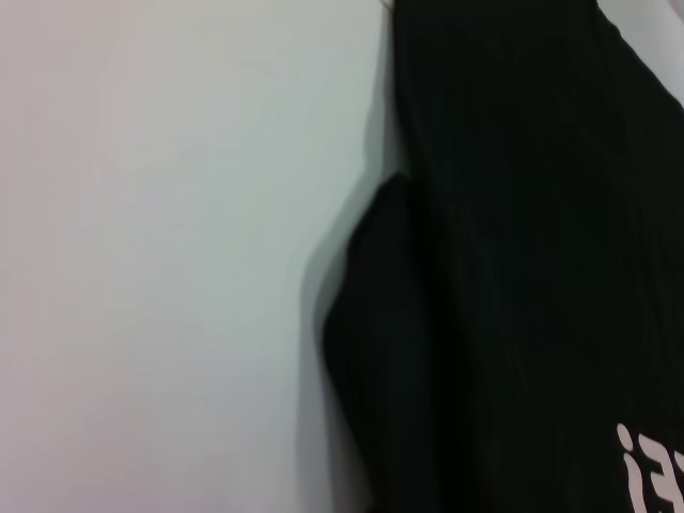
<question>How far back from the lens is the spot at pixel [374, 311]?
A. 75.5 cm
B. 34.1 cm
C. 50.7 cm
D. 22.9 cm</question>
<answer>D</answer>
<question>camera to the spot at pixel [330, 480] distance pls
A. 19.1 cm
B. 39.3 cm
C. 4.5 cm
D. 9.2 cm</question>
<answer>A</answer>
<question>In this picture, how far from the camera is the spot at pixel [325, 140]?
A. 5.8 cm
B. 15.4 cm
C. 25.0 cm
D. 9.4 cm</question>
<answer>C</answer>
<question>what is distance of the spot at pixel [584, 398] to the camera
A. 30.6 cm
B. 14.5 cm</question>
<answer>A</answer>
